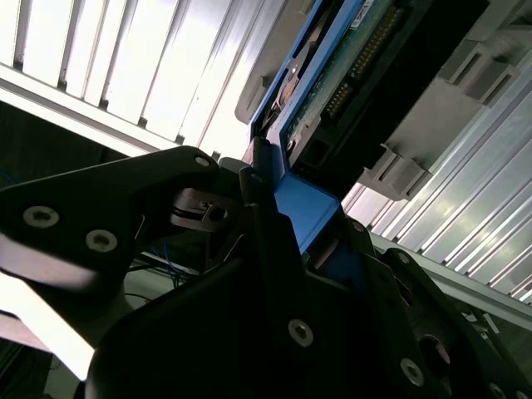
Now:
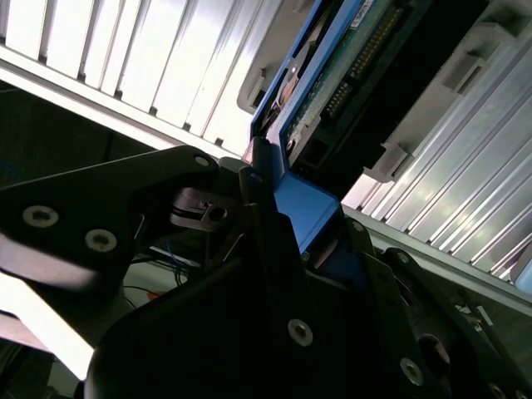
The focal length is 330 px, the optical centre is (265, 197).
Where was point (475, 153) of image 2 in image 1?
[498, 168]
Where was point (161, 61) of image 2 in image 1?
[151, 68]
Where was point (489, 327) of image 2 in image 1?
[494, 335]
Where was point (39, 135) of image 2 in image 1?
[34, 139]
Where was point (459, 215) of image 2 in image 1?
[479, 234]
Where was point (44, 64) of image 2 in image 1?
[20, 71]
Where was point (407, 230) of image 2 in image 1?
[421, 250]
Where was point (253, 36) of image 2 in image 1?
[254, 38]
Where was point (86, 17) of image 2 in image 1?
[65, 17]
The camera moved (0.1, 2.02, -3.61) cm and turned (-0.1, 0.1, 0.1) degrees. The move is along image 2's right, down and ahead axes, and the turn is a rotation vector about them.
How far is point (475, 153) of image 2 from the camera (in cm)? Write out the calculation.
Match in image 1: (498, 168)
Lens distortion: small
Corrected for the turn = (498, 168) rotated by (0.1, -0.1, -0.1) degrees = (497, 167)
Parallax in x = 497 − 475 = 22 px
Pixels from centre = 497 − 265 = 232 px
Depth = (focal length × move right − pixels from centre × move ahead) / parallax = (330 × 0.1 − 232 × (-3.61)) / 22 = (33 − (-837.52)) / 22 = 870.52 / 22 = 39.6 cm
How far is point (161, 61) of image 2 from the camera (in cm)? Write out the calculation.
Match in image 1: (151, 68)
Lens distortion: small
Corrected for the turn = (151, 68) rotated by (0.1, -0.1, -0.1) degrees = (150, 67)
Parallax in x = 150 − 161 = -11 px
Pixels from centre = 150 − 265 = -115 px
Depth = (focal length × move right − pixels from centre × move ahead) / parallax = (330 × 0.1 − (-115) × (-3.61)) / (-11) = (33 − 415.15) / (-11) = -382.15 / (-11) = 34.7 cm
